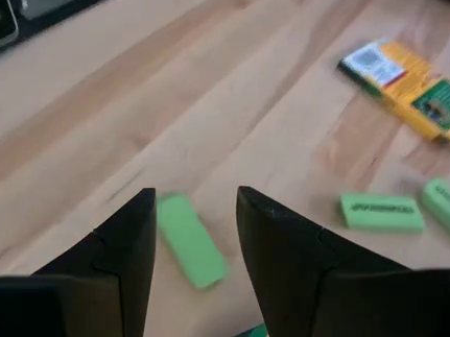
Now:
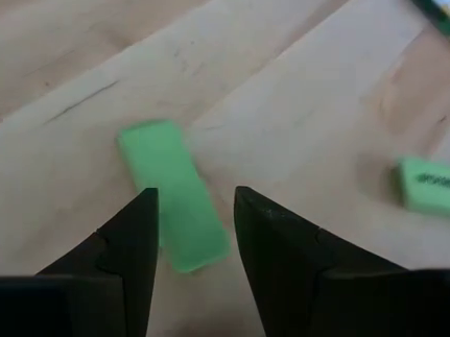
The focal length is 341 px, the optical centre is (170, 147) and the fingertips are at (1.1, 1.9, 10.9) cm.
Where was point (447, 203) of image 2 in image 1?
[375, 223]
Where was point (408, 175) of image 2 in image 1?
[345, 206]
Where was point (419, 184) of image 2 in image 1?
[353, 212]
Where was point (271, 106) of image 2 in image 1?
[247, 171]
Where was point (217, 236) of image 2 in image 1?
[219, 264]
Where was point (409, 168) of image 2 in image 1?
[345, 201]
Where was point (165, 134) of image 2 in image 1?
[178, 202]
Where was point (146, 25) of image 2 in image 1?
[155, 128]
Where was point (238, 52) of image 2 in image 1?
[220, 136]
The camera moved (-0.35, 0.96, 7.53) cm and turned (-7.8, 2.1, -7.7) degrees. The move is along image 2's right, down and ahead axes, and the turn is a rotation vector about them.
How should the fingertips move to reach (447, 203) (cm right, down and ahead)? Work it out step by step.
In image 1: (375, 223)
Lens distortion: small
Corrected for the turn = (375, 223) rotated by (7.8, -2.1, 7.7) degrees = (345, 199)
Shift in x = 345 − 447 = -102 px
Pixels from centre = 345 − 170 = 175 px
Depth = (focal length × move right − pixels from centre × move ahead) / shift = (341 × (-0.35) − 175 × 7.53) / (-102) = (-119.35 − 1317.75) / (-102) = -1437.1 / (-102) = 14.1 cm
Right of the camera ≈ 11.6 cm
Down from the camera ≈ 2.4 cm
From the fingertips = (right, down, depth) − fingertips = (11.6, 2.4, 14.1) − (1.1, 1.9, 10.9) = (10.5, 0.5, 3.2) cm
Between the fingers? no
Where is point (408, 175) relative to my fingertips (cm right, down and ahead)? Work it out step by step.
In image 1: (345, 206)
Lens distortion: small
Corrected for the turn = (345, 206) rotated by (7.8, -2.1, 7.7) degrees = (320, 180)
Shift in x = 320 − 408 = -88 px
Pixels from centre = 320 − 170 = 150 px
Depth = (focal length × move right − pixels from centre × move ahead) / shift = (341 × (-0.35) − 150 × 7.53) / (-88) = (-119.35 − 1129.5) / (-88) = -1248.85 / (-88) = 14.2 cm
Right of the camera = (x − centre x) × depth / focal length = (408 − 170) × 14.2 / 341 = 9.9 cm
Down from the camera = (y − centre y) × depth / focal length = (175 − 147) × 14.2 / 341 = 1.2 cm
From the fingertips = (right, down, depth) − fingertips = (9.9, 1.2, 14.2) − (1.1, 1.9, 10.9) = (8.8, -0.7, 3.3) cm
Between the fingers? no
